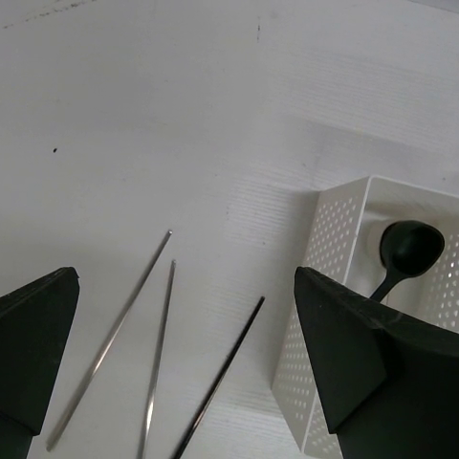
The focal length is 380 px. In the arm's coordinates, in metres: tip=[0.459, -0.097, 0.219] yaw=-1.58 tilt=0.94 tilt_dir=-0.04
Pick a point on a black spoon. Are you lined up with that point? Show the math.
Black spoon: at (405, 252)
Going straight down, the gripper lands at: (185, 262)
Gap right in the picture ≈ 0.182 m
Gap up in the picture ≈ 0.008 m
Picture right, in the arm's axes = (cos(yaw), sin(yaw)) = (cos(-1.58), sin(-1.58)) = (-0.009, -1.000)
Picture up, in the arm's axes = (-sin(yaw), cos(yaw)) = (1.000, -0.009)
Move = gap right × picture right + gap up × picture up = 0.182 × (-0.009, -1.000) + 0.008 × (1.000, -0.009) = (0.006, -0.182) m
Goal = tip + move = (0.459, -0.097) + (0.006, -0.182) = (0.465, -0.279) m
Distance to move = √(0.006² + (-0.182)²) = 0.182 m
Lined up (within 0.02 m)? 0.182 ≥ 0.02, so no
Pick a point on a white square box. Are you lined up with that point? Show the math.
White square box: at (333, 229)
Going straight down, the gripper lands at: (185, 262)
Gap right in the picture ≈ 0.118 m
Gap up in the picture ≈ 0.027 m
Picture right, in the arm's axes = (cos(yaw), sin(yaw)) = (cos(-1.58), sin(-1.58)) = (-0.009, -1.000)
Picture up, in the arm's axes = (-sin(yaw), cos(yaw)) = (1.000, -0.009)
Move = gap right × picture right + gap up × picture up = 0.118 × (-0.009, -1.000) + 0.027 × (1.000, -0.009) = (0.026, -0.118) m
Goal = tip + move = (0.459, -0.097) + (0.026, -0.118) = (0.485, -0.215) m
Distance to move = √(0.026² + (-0.118)²) = 0.121 m
Lined up (within 0.02 m)? 0.121 ≥ 0.02, so no
